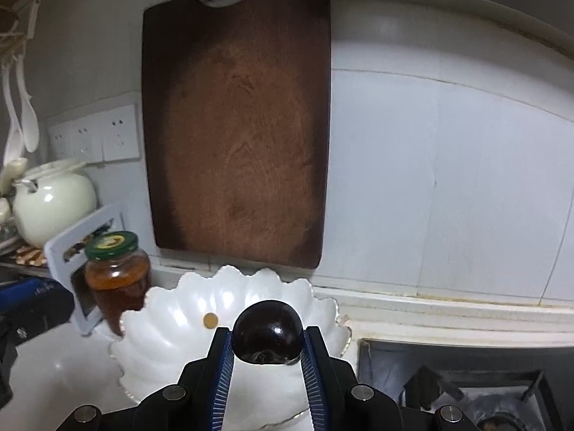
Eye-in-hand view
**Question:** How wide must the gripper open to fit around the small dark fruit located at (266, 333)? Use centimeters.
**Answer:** 2.7cm

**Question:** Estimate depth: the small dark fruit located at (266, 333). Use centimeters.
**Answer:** 11.2cm

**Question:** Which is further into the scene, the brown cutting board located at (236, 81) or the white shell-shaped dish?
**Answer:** The white shell-shaped dish

